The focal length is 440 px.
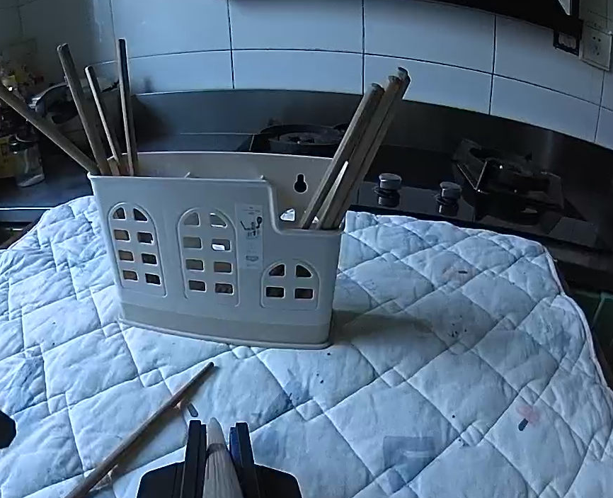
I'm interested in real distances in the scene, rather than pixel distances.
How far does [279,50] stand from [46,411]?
981 millimetres

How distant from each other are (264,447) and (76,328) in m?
0.21

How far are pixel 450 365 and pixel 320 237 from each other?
0.506 feet

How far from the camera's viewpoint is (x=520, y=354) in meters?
0.36

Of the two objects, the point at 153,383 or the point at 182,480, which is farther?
the point at 153,383

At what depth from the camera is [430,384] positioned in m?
0.32

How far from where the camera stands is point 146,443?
0.824 feet

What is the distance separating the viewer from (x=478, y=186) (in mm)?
789

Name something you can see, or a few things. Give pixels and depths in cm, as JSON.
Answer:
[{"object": "white utensil holder", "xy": [221, 252], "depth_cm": 31.4}, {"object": "gas stove", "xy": [483, 192], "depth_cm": 78.8}, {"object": "quilted white cloth", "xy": [461, 411], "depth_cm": 29.8}]

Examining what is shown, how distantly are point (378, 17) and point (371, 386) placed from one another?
3.029 ft

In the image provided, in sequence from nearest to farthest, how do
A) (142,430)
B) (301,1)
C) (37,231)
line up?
(142,430), (37,231), (301,1)

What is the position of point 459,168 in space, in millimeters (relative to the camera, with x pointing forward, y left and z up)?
(912, -340, 183)

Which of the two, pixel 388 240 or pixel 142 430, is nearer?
pixel 142 430

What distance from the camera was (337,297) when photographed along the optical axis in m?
0.42

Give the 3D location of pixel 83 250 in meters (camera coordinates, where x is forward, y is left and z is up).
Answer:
(0.483, 0.269, 0.005)

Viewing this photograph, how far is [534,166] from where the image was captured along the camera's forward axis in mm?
842

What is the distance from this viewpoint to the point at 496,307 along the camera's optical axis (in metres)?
0.42

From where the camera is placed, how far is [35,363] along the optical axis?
0.999 feet
